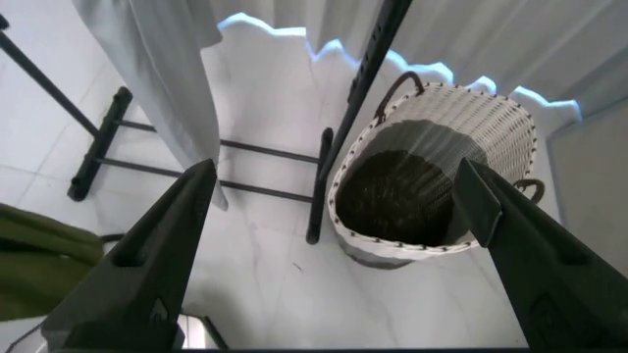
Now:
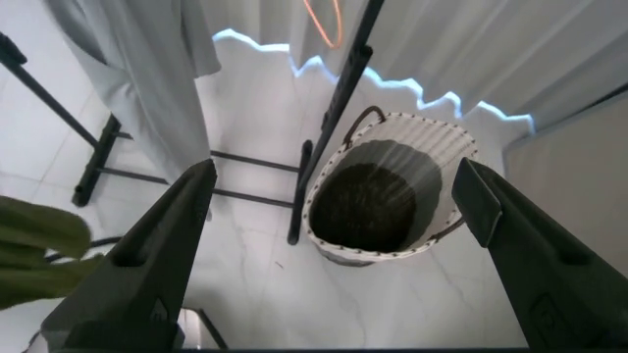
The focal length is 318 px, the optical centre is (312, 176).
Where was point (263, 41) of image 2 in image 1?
[277, 24]
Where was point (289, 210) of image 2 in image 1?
[308, 205]
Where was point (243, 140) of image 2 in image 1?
[257, 129]
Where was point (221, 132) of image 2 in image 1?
[232, 121]
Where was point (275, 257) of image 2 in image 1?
[292, 258]
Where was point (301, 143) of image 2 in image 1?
[321, 132]
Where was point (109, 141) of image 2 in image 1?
[110, 130]
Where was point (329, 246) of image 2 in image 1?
[361, 239]
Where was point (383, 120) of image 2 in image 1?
[420, 91]
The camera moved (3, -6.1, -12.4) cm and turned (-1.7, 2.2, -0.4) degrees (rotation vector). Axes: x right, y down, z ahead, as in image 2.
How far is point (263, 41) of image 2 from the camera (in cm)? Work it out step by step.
Same point in image 1: (277, 24)
Lens distortion: small
Without the rotation = (277, 24) rotated by (1.7, -2.2, 0.4) degrees = (265, 11)
Shift in y = 11 - 41 = -30 px
Pixels from centre = 11 - 176 = -165 px
Depth = (focal length * move down - pixels from centre * move ahead) / shift = (318 * (-6.1) - (-165) * (-12.4)) / (-30) = (-1939.8 - 2046) / (-30) = -3985.8 / (-30) = 132.9 cm
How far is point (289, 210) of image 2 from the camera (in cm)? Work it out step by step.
Same point in image 1: (308, 205)
Lens distortion: small
Without the rotation = (308, 205) rotated by (1.7, -2.2, 0.4) degrees = (296, 195)
Shift in y = 195 - 210 = -15 px
Pixels from centre = 195 - 176 = 19 px
Depth = (focal length * move down - pixels from centre * move ahead) / shift = (318 * (-6.1) - 19 * (-12.4)) / (-15) = (-1939.8 - (-235.6)) / (-15) = -1704.2 / (-15) = 113.6 cm
